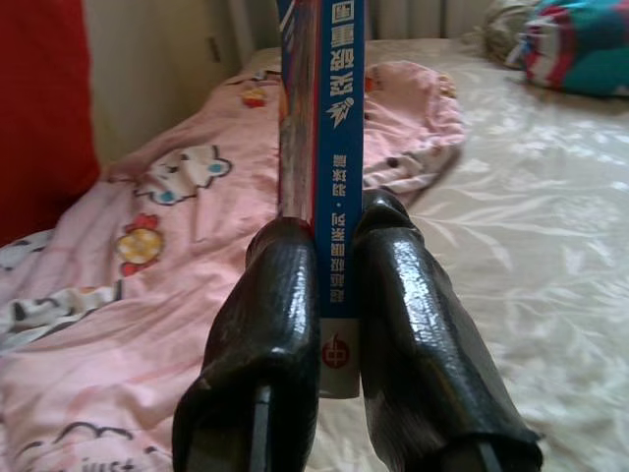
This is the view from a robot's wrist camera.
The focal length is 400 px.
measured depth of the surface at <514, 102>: 0.863 m
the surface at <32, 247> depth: 0.591 m
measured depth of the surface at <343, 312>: 0.080 m
